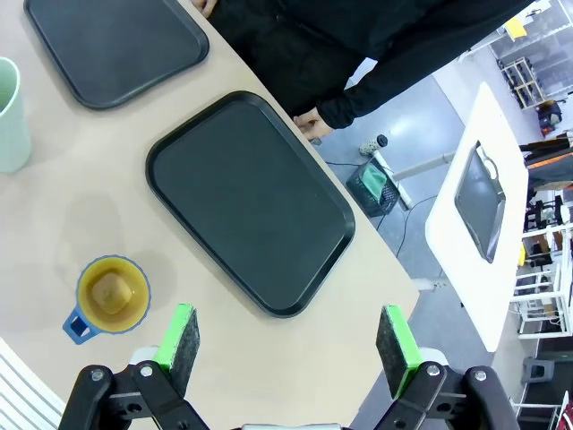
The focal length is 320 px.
Question: Name the smaller of the two real objects: the mug at 112,291 or the tray at 235,176.
Answer: mug

Question: How do I get the tray at 235,176 to the location of the pale mint-green tumbler at 14,134? Answer in camera directions: left/right, up/down, forward/back. Use mm. Positive means right and up and forward.
Answer: (-245, 33, -232)

Question: Someone wants to drag the mug at 112,291 to the pale mint-green tumbler at 14,134. Do they drag it right or left in the picture?
Answer: left

Question: The tray at 235,176 doesn't move, so does the mug at 112,291 have to travel farther from the camera or closer to the camera to get to it?
Answer: farther

Question: To land on the pale mint-green tumbler at 14,134, should the mug at 112,291 move up or down on screen?
Answer: up

